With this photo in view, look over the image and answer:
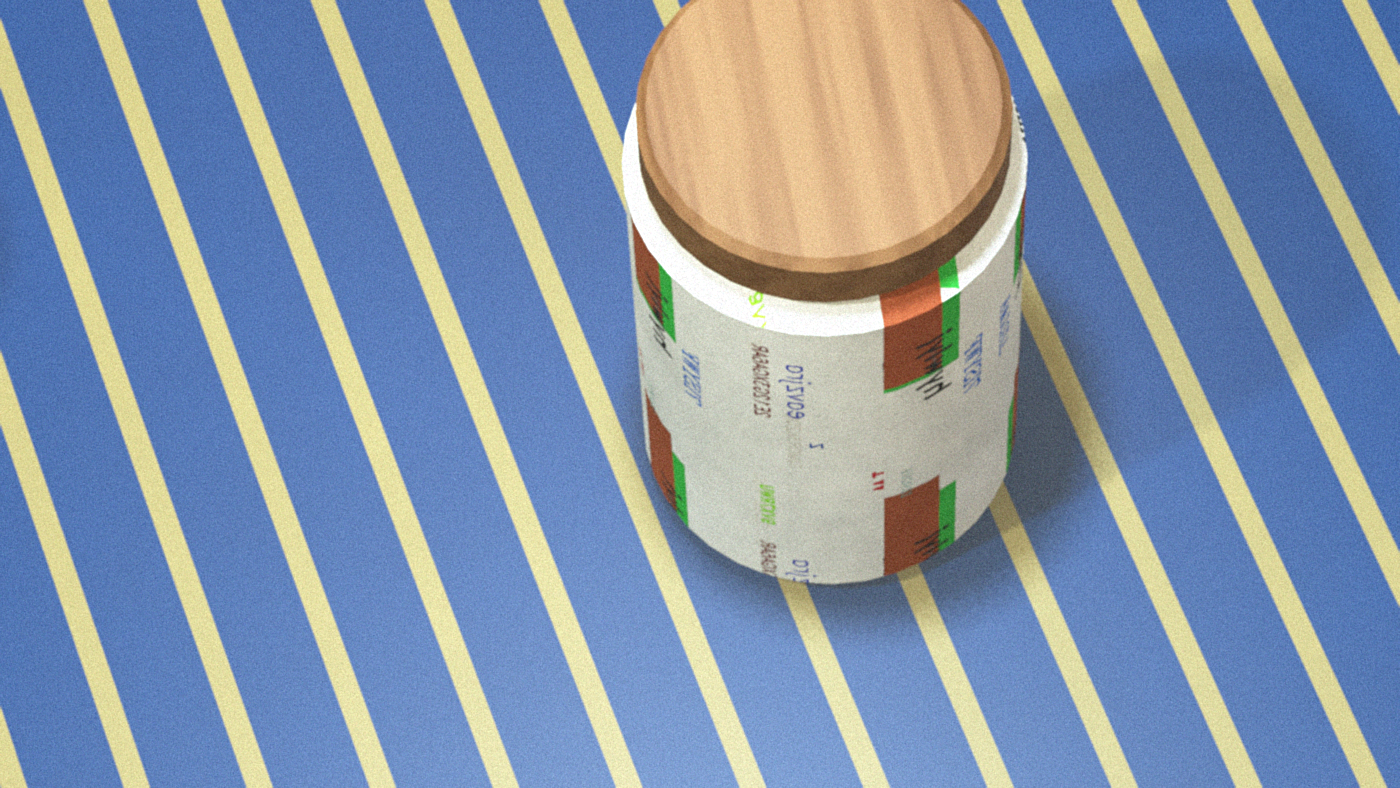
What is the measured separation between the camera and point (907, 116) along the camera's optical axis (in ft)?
3.38

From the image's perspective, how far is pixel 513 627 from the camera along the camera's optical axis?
44.27 inches

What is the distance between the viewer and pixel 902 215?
1.02m

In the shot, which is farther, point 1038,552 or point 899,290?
point 1038,552

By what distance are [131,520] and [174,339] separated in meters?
0.04

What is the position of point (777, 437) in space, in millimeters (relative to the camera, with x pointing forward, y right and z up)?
(1069, 15, -8)

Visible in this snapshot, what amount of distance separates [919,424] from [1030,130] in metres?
0.13

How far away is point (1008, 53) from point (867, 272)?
18.0 centimetres

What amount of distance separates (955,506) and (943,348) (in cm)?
6.9

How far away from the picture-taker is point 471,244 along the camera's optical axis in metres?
1.17

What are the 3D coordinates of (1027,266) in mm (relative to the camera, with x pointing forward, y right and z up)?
(1162, 69, 27)

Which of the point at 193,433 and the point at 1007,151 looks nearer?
the point at 1007,151

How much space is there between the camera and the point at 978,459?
110.3 cm

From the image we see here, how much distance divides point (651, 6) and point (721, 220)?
0.604ft

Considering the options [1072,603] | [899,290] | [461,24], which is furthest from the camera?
[461,24]

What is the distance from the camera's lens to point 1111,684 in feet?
3.65

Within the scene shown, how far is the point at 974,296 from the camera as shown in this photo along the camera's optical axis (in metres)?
1.04

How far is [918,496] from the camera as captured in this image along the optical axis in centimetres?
109.6

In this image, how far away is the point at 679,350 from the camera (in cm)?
106.2

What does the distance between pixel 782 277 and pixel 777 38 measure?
0.162 feet

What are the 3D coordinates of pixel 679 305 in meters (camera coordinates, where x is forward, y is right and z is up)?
(1.046, -0.004, 0.017)

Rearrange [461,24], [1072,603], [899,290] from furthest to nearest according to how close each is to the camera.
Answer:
[461,24] > [1072,603] > [899,290]
